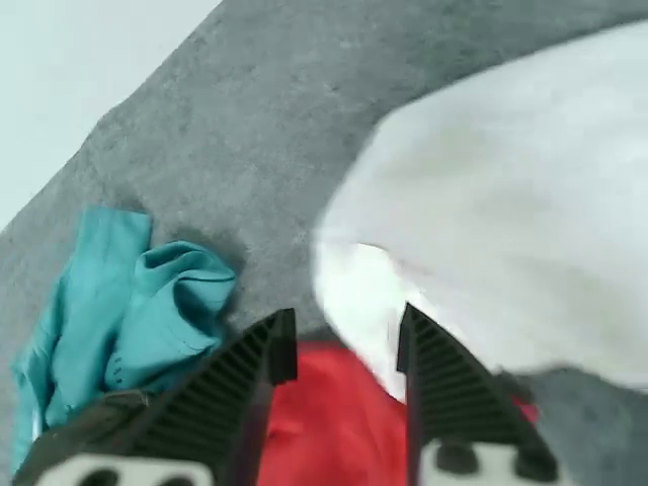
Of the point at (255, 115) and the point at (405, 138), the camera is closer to the point at (405, 138).
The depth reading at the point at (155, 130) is 316 millimeters.
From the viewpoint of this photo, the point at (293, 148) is 276 millimeters away.
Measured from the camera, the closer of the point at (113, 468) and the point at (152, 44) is the point at (113, 468).
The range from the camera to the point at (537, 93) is 227 millimeters.
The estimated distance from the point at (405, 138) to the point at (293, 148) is 69 millimeters.
